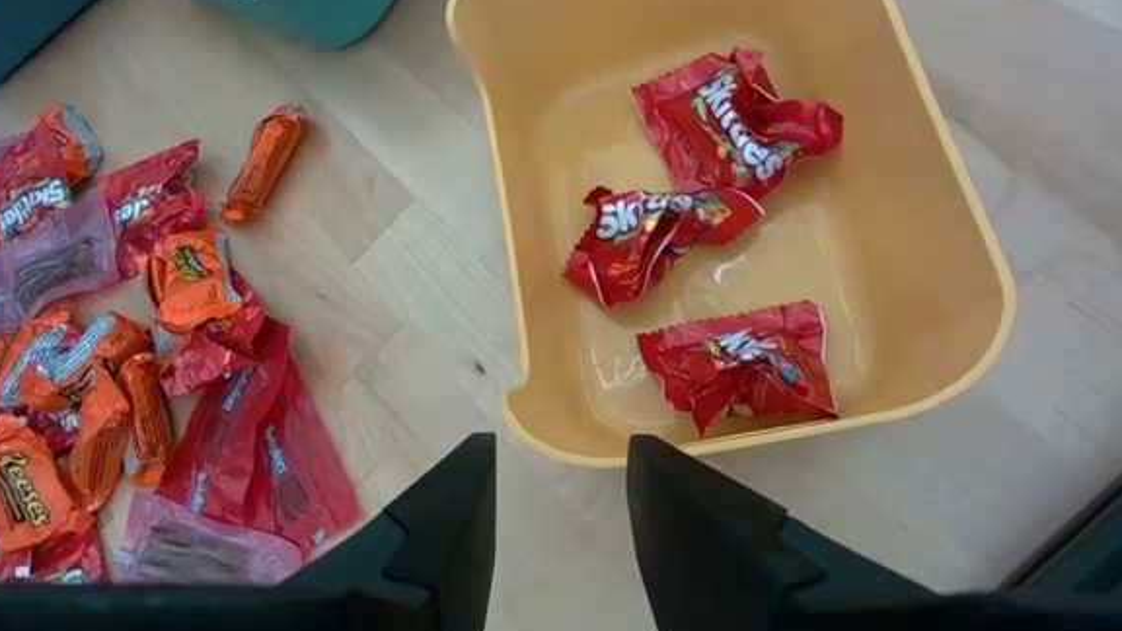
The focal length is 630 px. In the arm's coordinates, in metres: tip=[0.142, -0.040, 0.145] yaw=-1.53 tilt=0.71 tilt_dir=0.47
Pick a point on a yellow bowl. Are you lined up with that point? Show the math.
Yellow bowl: at (971, 222)
Spot straight below the gripper: (664, 490)
Error right in the image: about 0.095 m
Error up in the image: about 0.066 m
Image right, in the arm's axes = (cos(yaw), sin(yaw)) = (cos(-1.53), sin(-1.53)) = (0.041, -0.999)
Image up, in the arm's axes = (-sin(yaw), cos(yaw)) = (0.999, 0.041)
Move = error right * image right + error up * image up = 0.095 * (0.041, -0.999) + 0.066 * (0.999, 0.041) = (0.070, -0.092) m
Target = tip + move = (0.142, -0.040) + (0.070, -0.092) = (0.212, -0.132) m
Distance to move = sqrt(0.070^2 + (-0.092)^2) = 0.116 m
Lined up (within 0.02 m)? 0.116 >= 0.02, so no
